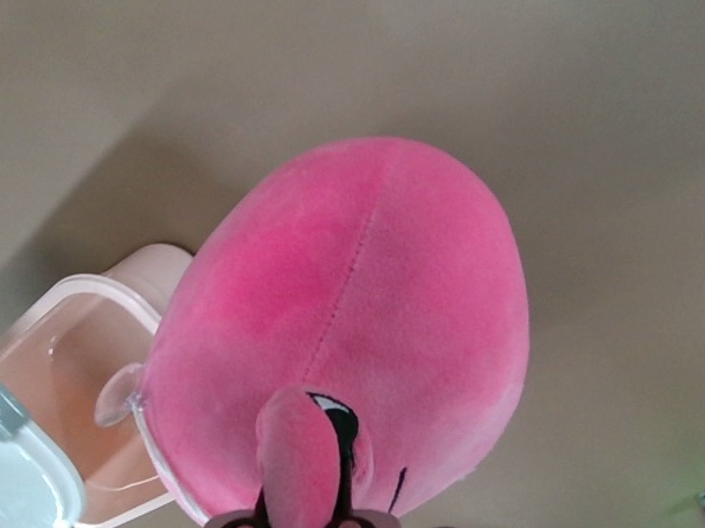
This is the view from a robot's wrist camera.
What's the spatial distance between the spot at [146, 142] and the spot at [460, 420], in centimeters? Round it.
Around 46 cm.

Of the two, the spot at [676, 349] and the spot at [460, 420], which is closest to the camera?
The spot at [460, 420].

What's the range from the camera to the spot at [146, 142], in centimeters? Round it.
Around 53 cm.

What's the camera depth reading for the spot at [145, 99], in centimeters? Round it.
Around 51 cm.

Is the spot at [381, 195] more in the foreground than the spot at [203, 70]? True or false?
True.

